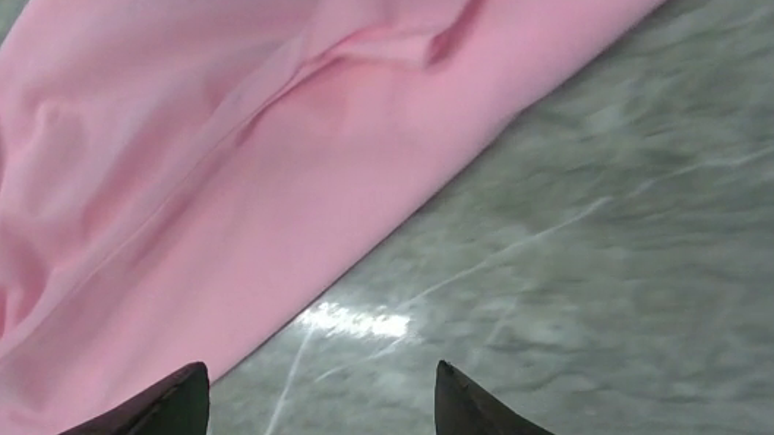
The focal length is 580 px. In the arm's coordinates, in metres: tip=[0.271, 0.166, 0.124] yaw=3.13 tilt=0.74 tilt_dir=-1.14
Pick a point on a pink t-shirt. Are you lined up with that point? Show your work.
Pink t-shirt: pixel (182, 148)
Where the gripper would land if lowered straight down: (425, 294)
Error right in the picture ≈ -0.119 m
Error up in the picture ≈ 0.065 m
Picture right, in the arm's axes = (cos(yaw), sin(yaw)) = (cos(3.13), sin(3.13)) = (-1.000, 0.012)
Picture up, in the arm's axes = (-sin(yaw), cos(yaw)) = (-0.012, -1.000)
Move = error right · picture right + error up · picture up = -0.119 · (-1.000, 0.012) + 0.065 · (-0.012, -1.000) = (0.118, -0.066) m
Goal = tip + move = (0.271, 0.166) + (0.118, -0.066) = (0.389, 0.100) m
Length of the move = √(0.118² + (-0.066)²) = 0.135 m
Lined up (within 0.02 m)? 0.135 ≥ 0.02, so no
